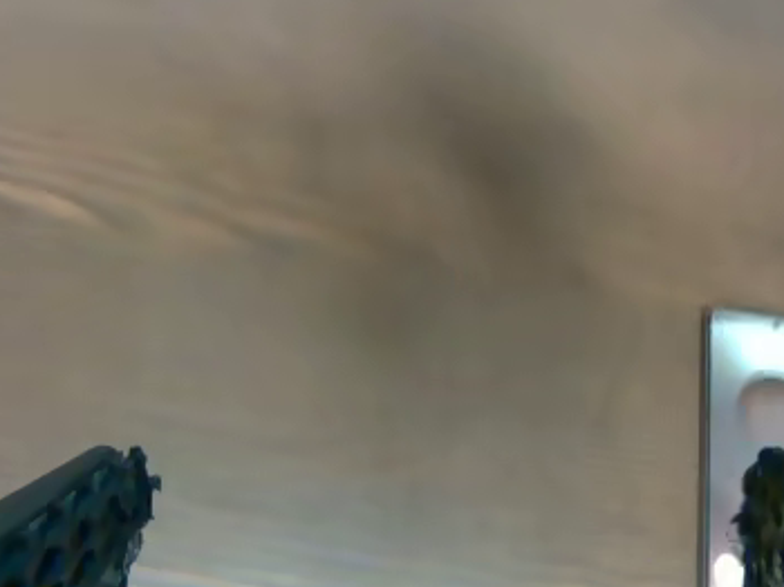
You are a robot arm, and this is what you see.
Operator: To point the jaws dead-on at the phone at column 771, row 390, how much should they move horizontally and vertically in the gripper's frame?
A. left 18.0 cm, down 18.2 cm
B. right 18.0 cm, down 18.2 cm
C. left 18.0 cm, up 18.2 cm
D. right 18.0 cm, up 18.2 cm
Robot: B.
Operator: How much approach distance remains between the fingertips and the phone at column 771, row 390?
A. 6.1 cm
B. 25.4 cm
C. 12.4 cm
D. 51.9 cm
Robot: B.
